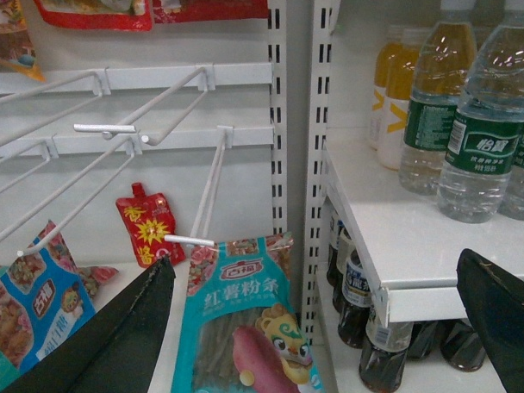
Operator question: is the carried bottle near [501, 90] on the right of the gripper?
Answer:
Yes
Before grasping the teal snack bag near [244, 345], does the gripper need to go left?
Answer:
Yes
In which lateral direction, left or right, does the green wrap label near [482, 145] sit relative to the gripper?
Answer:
Right
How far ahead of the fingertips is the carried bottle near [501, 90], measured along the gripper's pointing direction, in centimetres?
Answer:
24.1 cm
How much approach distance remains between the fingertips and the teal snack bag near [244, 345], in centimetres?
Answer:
22.3 cm
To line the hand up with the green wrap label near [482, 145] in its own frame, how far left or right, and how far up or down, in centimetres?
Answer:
18.7 cm to the right, 5.8 cm down
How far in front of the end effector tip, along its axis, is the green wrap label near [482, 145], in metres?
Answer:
0.238 m
